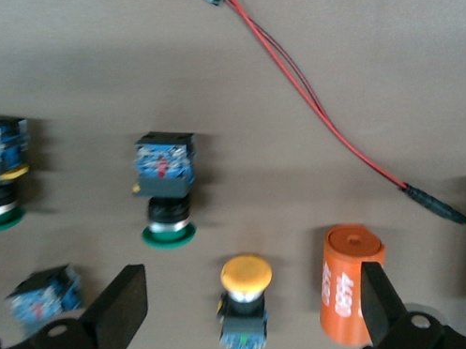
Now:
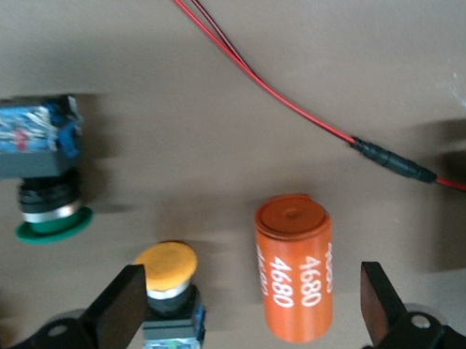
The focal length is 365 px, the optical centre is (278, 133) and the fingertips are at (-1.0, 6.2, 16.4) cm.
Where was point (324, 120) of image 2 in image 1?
[384, 168]
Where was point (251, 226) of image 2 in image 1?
[318, 247]
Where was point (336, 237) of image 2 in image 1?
[386, 262]
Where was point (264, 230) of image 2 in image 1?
[333, 251]
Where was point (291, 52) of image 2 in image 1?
[364, 115]
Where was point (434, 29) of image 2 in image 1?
out of view
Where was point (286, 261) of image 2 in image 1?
[349, 278]
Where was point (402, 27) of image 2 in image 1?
[450, 103]
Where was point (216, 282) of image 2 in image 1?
[279, 292]
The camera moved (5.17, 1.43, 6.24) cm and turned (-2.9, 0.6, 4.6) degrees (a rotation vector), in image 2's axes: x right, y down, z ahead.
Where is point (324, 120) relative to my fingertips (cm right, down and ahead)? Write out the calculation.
Match in image 1: (384, 168)
Lens distortion: small
Corrected for the turn = (384, 168) rotated by (2.9, -0.6, -4.6) degrees = (381, 141)
Shift in x = 381 - 324 = 57 px
Pixels from centre = 381 - 278 = 103 px
Depth = (focal length × move right - pixels from centre × move ahead) / shift = (365 × 5.17 - 103 × 6.24) / 57 = (1887.05 - 642.72) / 57 = 1244.33 / 57 = 21.8 cm
Right of the camera = (x - centre x) × depth / focal length = (324 - 278) × 21.8 / 365 = 2.7 cm
Down from the camera = (y - centre y) × depth / focal length = (120 - 133) × 21.8 / 365 = -0.8 cm
Offset = (right, down, depth) - fingertips = (2.7, -0.8, 21.8) - (-1.0, 6.2, 16.4) = (3.7, -7.0, 5.4) cm
Would closing now pinch that exact spot? no
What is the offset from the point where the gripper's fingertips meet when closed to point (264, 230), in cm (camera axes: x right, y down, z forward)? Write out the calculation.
Match in image 1: (333, 251)
Lens distortion: small
Corrected for the turn = (333, 251) rotated by (2.9, -0.6, -4.6) degrees = (337, 226)
Shift in x = 337 - 264 = 73 px
Pixels from centre = 337 - 278 = 59 px
Depth = (focal length × move right - pixels from centre × move ahead) / shift = (365 × 5.17 - 59 × 6.24) / 73 = (1887.05 - 368.16) / 73 = 1518.89 / 73 = 20.8 cm
Right of the camera = (x - centre x) × depth / focal length = (264 - 278) × 20.8 / 365 = -0.8 cm
Down from the camera = (y - centre y) × depth / focal length = (230 - 133) × 20.8 / 365 = 5.5 cm
Offset = (right, down, depth) - fingertips = (-0.8, 5.5, 20.8) - (-1.0, 6.2, 16.4) = (0.2, -0.7, 4.4) cm
Would closing now pinch that exact spot? no
